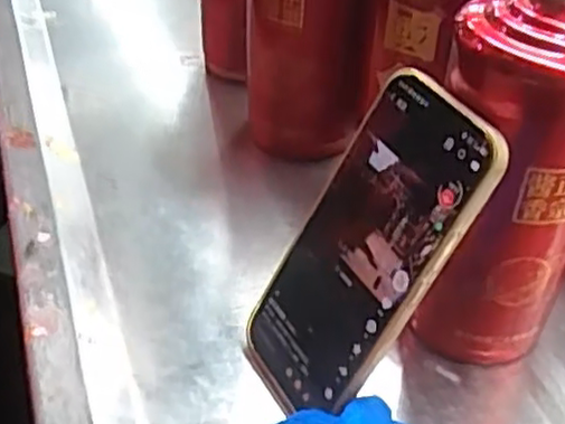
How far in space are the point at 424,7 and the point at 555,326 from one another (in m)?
0.19

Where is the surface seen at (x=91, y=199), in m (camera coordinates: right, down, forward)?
(-0.115, -0.007, 0.495)

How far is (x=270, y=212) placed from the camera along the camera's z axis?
0.50m

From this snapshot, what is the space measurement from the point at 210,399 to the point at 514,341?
154 millimetres

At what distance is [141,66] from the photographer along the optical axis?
5.296 feet

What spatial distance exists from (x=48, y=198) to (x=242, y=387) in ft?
0.63

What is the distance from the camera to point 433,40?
434 mm

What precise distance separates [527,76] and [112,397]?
0.24 metres

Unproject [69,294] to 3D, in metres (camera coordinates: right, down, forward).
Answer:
(-0.110, 0.044, 0.426)

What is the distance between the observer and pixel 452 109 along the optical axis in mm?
325

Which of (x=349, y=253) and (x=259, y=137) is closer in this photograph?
(x=349, y=253)

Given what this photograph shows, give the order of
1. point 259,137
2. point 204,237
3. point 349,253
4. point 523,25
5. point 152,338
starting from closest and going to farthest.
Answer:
point 523,25 < point 349,253 < point 152,338 < point 204,237 < point 259,137

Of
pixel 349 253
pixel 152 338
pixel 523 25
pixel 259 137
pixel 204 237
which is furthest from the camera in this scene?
pixel 259 137

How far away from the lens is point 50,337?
1.309ft

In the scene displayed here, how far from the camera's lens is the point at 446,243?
316mm

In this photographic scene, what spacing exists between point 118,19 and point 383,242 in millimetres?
1304

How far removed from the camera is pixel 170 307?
0.43 meters

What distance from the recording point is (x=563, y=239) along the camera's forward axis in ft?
1.14

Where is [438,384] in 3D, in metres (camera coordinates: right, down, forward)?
(0.080, 0.089, 0.393)

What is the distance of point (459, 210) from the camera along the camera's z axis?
12.25 inches

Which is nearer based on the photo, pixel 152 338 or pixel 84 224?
pixel 152 338

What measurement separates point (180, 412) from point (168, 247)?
0.400 feet

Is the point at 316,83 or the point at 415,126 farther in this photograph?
the point at 316,83
